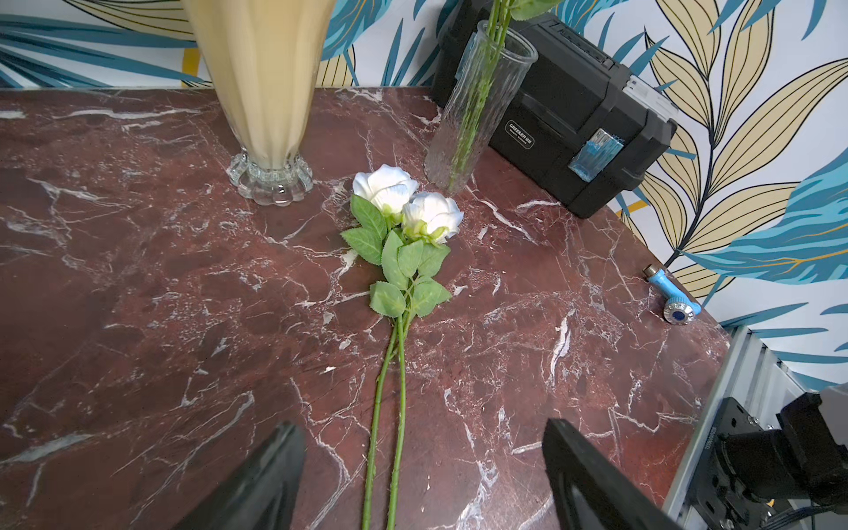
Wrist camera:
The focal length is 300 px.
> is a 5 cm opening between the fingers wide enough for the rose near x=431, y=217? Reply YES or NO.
NO
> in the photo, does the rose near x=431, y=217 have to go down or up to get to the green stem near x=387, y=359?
down
